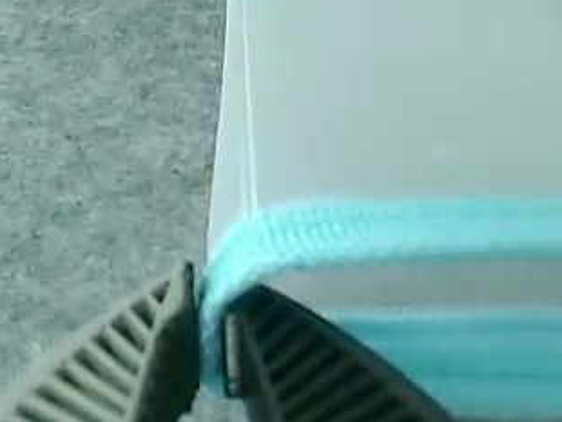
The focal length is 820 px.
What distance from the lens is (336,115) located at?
0.684 feet

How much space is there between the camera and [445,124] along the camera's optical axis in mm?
210

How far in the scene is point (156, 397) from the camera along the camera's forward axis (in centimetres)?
10.5

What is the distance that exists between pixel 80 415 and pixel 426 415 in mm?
40

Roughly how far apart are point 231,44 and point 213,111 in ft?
0.072

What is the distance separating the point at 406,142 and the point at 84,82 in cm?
9.8

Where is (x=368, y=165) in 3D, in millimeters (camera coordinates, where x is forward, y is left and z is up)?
(198, -21, 11)

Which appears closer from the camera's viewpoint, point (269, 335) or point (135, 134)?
point (269, 335)

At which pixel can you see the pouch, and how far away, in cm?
[484, 93], 21.9 cm

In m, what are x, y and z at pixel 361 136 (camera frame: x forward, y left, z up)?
(0.204, -0.020, 0.019)

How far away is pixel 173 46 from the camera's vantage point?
0.247 m

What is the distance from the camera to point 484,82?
221mm

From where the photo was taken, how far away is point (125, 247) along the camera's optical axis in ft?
0.711

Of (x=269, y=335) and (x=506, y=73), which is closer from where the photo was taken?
(x=269, y=335)

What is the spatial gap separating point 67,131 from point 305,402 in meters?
0.153

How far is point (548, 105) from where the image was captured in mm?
218

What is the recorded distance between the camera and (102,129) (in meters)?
0.233
